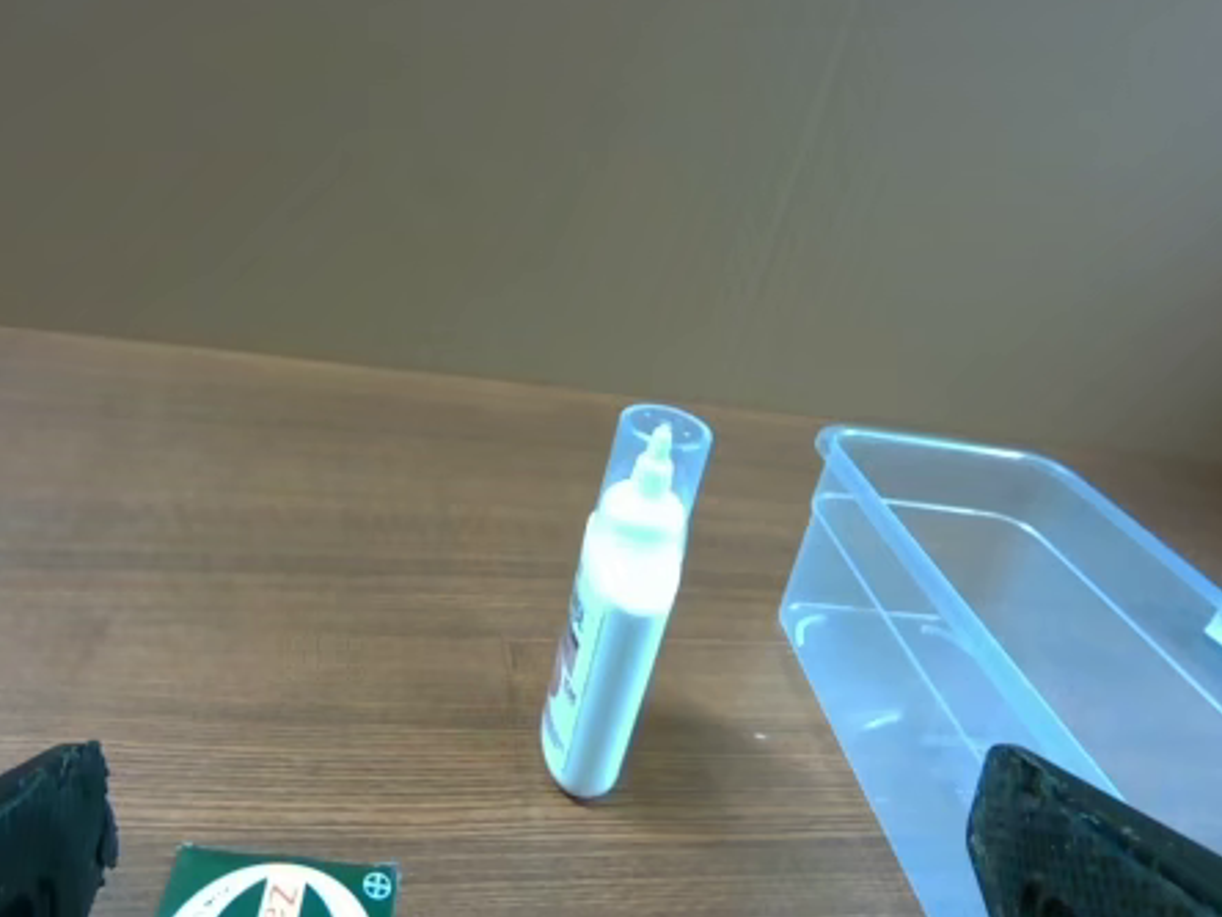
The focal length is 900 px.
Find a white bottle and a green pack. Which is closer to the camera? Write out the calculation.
White bottle: pixel (634, 541), depth ≈ 27.5 cm
Green pack: pixel (254, 910), depth ≈ 22.8 cm
Compare the depths: 22.8 < 27.5
Answer: green pack
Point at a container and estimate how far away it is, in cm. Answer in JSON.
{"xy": [939, 590], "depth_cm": 29.4}
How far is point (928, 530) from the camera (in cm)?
41.8
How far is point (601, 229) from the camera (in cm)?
57.3
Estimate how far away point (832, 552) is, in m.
0.380
